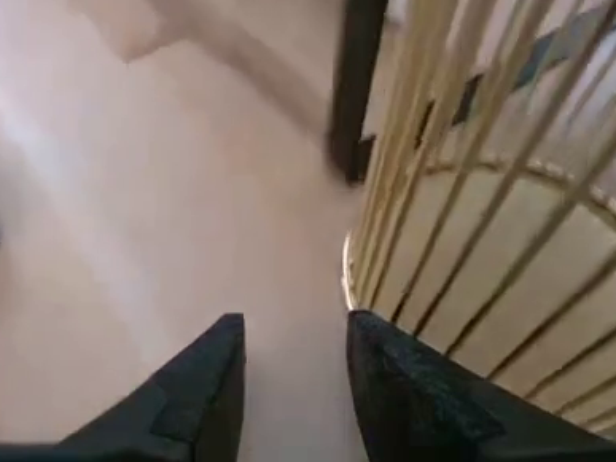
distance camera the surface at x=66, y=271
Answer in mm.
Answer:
Around 121 mm.
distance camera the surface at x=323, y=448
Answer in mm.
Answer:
Around 99 mm.
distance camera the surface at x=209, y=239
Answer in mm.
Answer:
Around 128 mm.
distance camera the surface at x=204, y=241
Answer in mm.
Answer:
Around 127 mm.
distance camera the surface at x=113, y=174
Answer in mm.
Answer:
Around 140 mm.
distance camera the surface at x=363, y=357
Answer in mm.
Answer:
Around 95 mm.
